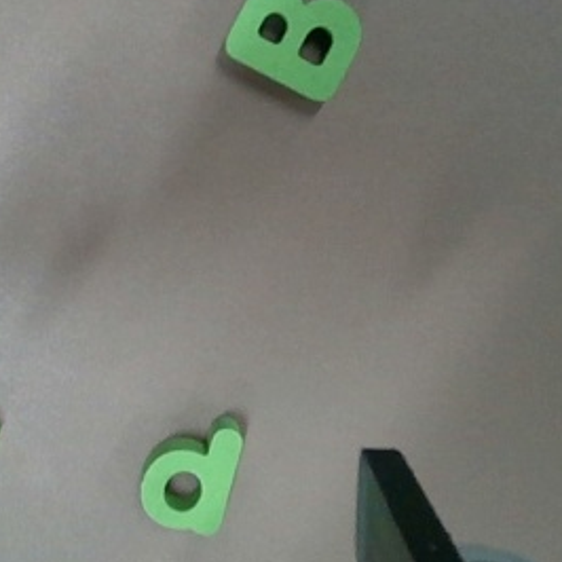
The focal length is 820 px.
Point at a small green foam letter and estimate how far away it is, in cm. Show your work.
Position in the image: (184, 455)
Endpoints: (148, 459), (234, 481)
Apparent size = sqrt((234 - 148)**2 + (481 - 459)**2) = 89 px
Real size ~ 2.4 cm
Depth = focal length * real size / apparent size = 820 * 2.4 / 89 = 22.1 cm
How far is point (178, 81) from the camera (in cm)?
21.7
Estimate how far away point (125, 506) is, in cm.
23.4
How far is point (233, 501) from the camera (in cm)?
23.4
